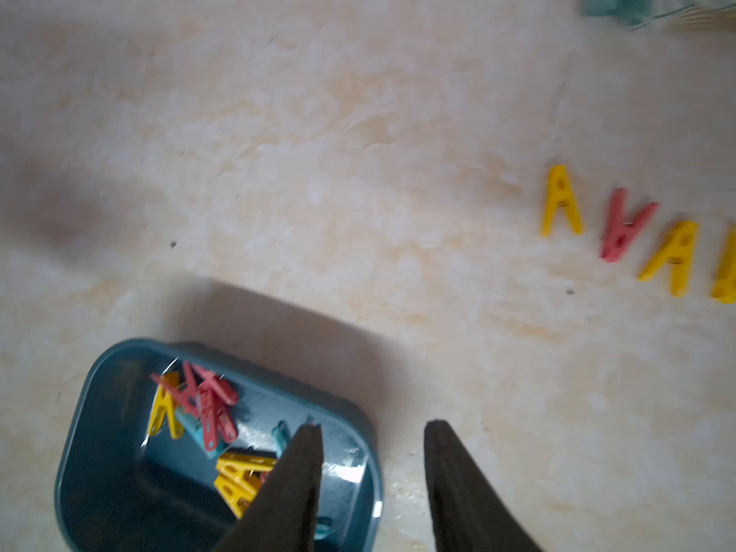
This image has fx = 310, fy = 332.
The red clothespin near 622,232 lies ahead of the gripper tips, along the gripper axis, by 17.4 centimeters.
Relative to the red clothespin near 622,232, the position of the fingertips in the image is lower.
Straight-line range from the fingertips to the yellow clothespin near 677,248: 28.8 centimeters.
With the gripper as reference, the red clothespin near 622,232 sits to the right.
